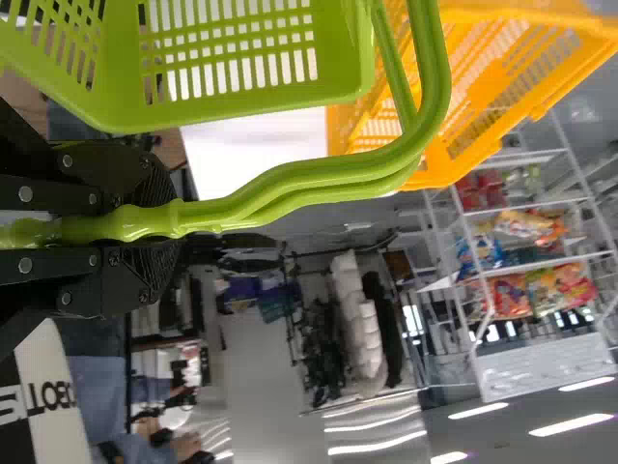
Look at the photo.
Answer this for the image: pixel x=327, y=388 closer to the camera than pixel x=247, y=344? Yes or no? Yes
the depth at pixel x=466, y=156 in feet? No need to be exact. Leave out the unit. 2
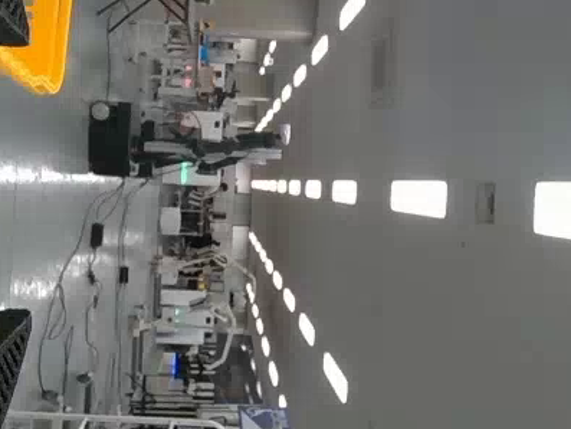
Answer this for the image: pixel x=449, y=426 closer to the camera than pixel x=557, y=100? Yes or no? No
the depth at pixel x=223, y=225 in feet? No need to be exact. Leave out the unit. 33
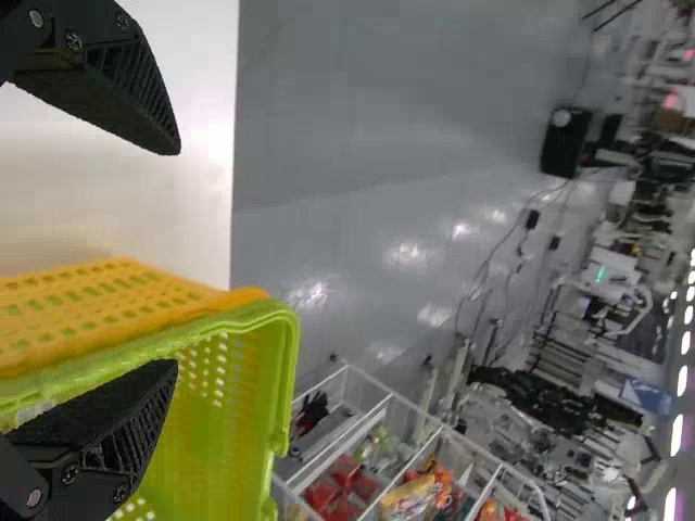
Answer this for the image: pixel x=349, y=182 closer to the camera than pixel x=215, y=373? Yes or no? No
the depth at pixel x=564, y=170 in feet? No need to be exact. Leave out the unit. 12
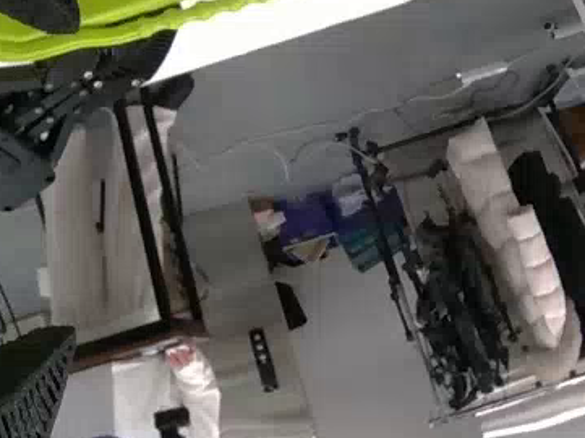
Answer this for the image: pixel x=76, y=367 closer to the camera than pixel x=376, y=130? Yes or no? Yes
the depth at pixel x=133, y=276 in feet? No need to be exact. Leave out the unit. 7
